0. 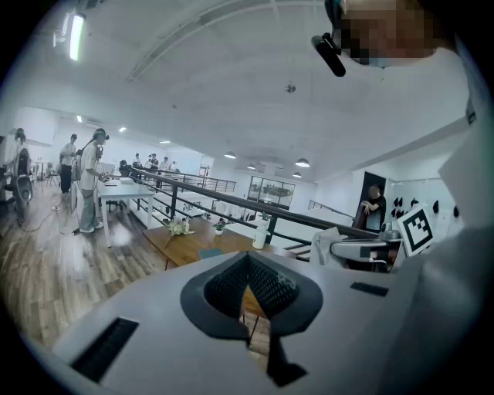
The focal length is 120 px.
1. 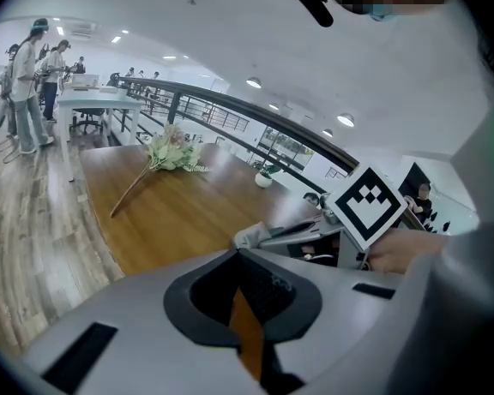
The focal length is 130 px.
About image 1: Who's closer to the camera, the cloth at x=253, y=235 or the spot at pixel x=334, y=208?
The spot at pixel x=334, y=208
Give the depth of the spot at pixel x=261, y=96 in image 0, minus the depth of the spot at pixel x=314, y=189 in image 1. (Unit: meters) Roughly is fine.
1.8 m
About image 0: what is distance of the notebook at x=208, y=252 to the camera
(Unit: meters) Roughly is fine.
~0.6 m
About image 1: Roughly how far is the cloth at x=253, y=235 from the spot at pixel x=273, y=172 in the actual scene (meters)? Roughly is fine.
~0.3 m
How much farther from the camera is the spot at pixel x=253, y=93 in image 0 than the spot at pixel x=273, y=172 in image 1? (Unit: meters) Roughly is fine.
2.0 m
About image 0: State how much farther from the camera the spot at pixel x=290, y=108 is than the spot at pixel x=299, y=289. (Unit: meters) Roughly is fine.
~2.6 m
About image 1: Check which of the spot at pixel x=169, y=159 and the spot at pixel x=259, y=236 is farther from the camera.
The spot at pixel x=169, y=159
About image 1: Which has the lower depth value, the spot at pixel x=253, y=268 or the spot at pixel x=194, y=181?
The spot at pixel x=253, y=268
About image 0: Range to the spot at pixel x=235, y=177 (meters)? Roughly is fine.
~6.5 m
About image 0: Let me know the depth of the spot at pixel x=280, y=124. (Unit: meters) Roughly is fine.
~3.4 m
